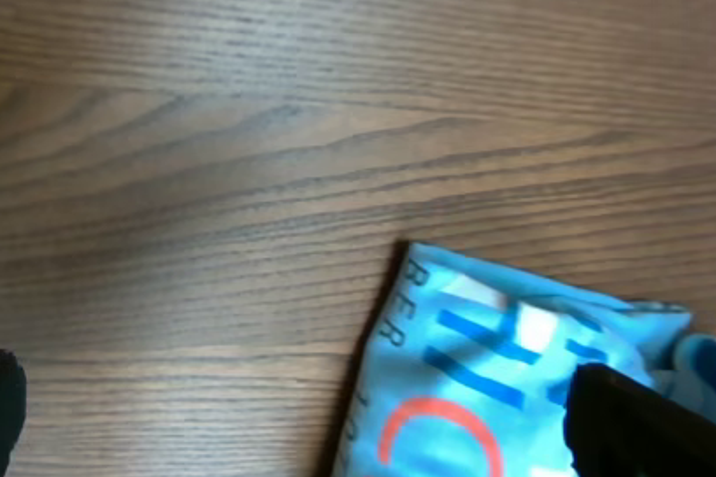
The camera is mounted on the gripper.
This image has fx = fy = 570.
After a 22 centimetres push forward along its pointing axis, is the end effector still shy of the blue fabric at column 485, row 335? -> No.
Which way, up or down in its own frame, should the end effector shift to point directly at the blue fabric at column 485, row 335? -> Down.
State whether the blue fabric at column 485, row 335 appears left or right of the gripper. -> Right.
